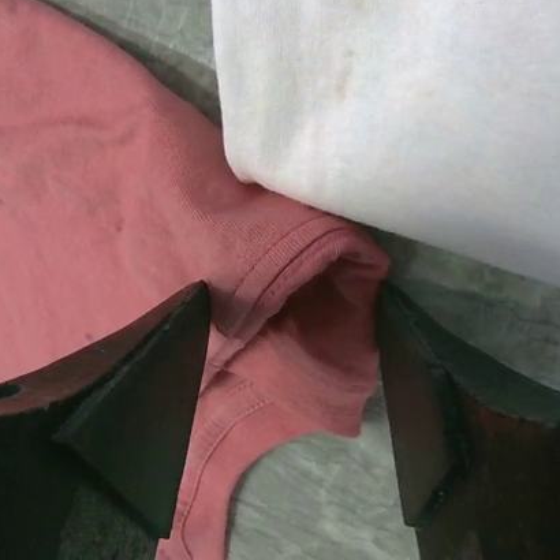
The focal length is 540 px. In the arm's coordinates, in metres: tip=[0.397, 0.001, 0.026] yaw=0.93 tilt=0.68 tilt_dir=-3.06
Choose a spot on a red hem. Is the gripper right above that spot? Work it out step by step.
Red hem: at (301, 253)
Going straight down, the gripper lands at: (291, 296)
Error right in the image ≈ 0.010 m
Error up in the image ≈ 0.020 m
Image right, in the arm's axes = (cos(yaw), sin(yaw)) = (cos(0.93), sin(0.93)) = (0.598, 0.802)
Image up, in the arm's axes = (-sin(yaw), cos(yaw)) = (-0.802, 0.598)
Move = error right × image right + error up × image up = 0.010 × (0.598, 0.802) + 0.020 × (-0.802, 0.598) = (-0.010, 0.020) m
New position = tip + move = (0.397, 0.001) + (-0.010, 0.020) = (0.387, 0.021) m
Length of the move = √((-0.010)² + 0.020²) = 0.022 m
Lined up (within 0.02 m)? 0.022 ≥ 0.02, so no
